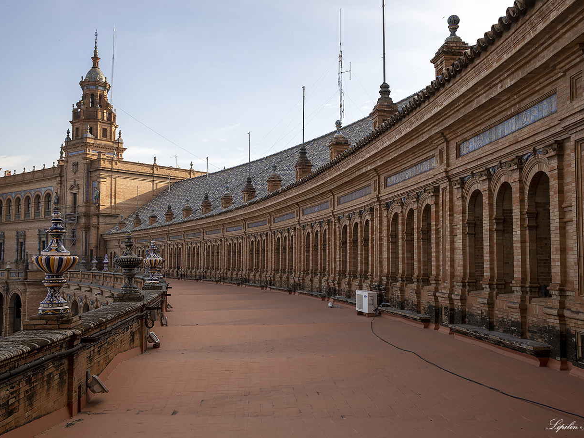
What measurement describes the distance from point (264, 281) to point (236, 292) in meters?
4.67

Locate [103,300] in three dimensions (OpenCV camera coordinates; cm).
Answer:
(-1007, 434, 2892)

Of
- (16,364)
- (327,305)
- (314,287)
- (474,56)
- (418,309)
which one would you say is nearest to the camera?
(16,364)

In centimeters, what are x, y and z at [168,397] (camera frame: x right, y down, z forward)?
(-183, 264, 799)

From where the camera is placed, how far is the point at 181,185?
7534 centimetres

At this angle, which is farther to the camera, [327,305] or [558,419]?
[327,305]

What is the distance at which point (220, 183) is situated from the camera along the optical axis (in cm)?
6297

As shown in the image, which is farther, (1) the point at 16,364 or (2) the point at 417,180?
(2) the point at 417,180

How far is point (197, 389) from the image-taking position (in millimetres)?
8416

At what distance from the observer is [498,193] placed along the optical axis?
12.2 m

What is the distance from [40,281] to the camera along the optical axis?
150 ft

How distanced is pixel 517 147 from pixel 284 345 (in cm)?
667

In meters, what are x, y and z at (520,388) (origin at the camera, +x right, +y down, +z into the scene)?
(3.48, 2.57, 8.08)

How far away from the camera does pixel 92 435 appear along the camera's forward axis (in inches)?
249

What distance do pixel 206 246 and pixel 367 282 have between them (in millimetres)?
30420

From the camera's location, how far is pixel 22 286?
1787 inches

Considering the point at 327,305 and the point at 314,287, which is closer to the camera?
the point at 327,305

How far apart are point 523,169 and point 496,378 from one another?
455cm

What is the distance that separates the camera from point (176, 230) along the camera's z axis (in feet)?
181

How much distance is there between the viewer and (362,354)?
35.7 ft

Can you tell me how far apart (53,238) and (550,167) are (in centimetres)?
864

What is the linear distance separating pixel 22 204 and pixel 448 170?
76026 millimetres

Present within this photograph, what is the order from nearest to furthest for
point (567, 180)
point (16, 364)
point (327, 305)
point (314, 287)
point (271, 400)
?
point (16, 364) → point (271, 400) → point (567, 180) → point (327, 305) → point (314, 287)
